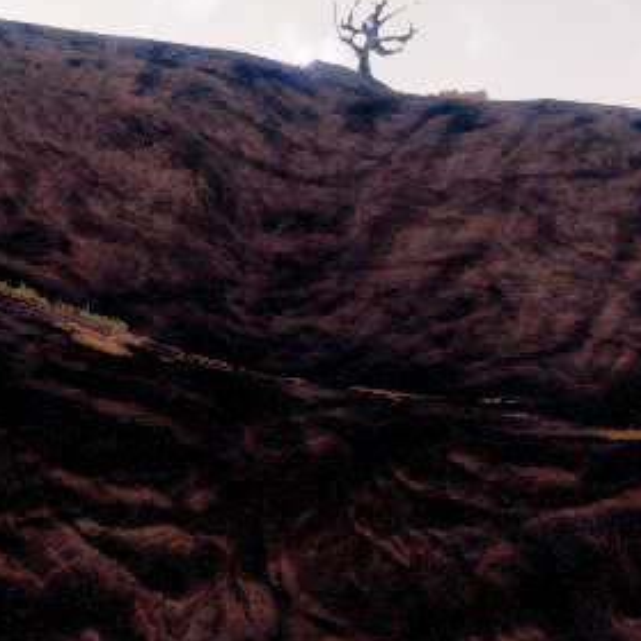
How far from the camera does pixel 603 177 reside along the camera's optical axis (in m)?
9.25

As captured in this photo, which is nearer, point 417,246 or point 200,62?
point 417,246

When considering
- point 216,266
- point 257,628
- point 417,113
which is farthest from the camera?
point 417,113

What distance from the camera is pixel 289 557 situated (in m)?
3.29

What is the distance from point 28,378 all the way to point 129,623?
64.4 inches

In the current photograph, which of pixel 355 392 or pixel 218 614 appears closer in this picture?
pixel 218 614

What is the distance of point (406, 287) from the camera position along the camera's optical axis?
8370mm

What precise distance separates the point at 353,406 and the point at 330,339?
282cm

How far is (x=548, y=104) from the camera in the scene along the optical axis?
36.0 feet

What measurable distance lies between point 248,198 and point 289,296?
71.3 inches

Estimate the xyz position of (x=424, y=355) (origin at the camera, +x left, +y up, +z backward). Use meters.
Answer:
(-0.91, -0.33, -7.21)

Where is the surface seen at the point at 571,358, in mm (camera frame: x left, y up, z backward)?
(-2063, -319, -6857)

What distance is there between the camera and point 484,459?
4.25 metres

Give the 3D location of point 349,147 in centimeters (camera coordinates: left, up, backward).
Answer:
(-34, 252, -1094)

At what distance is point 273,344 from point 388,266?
1.86 m

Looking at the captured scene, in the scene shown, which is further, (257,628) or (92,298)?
(92,298)

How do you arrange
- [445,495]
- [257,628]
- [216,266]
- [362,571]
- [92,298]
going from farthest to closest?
[216,266]
[92,298]
[445,495]
[362,571]
[257,628]

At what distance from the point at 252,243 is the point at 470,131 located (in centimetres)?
376

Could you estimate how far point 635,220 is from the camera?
857 centimetres

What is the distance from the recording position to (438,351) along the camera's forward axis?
726 centimetres

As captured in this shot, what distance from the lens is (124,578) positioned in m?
2.91

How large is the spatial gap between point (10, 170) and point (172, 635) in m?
6.87

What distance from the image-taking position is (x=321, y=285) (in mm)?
8729
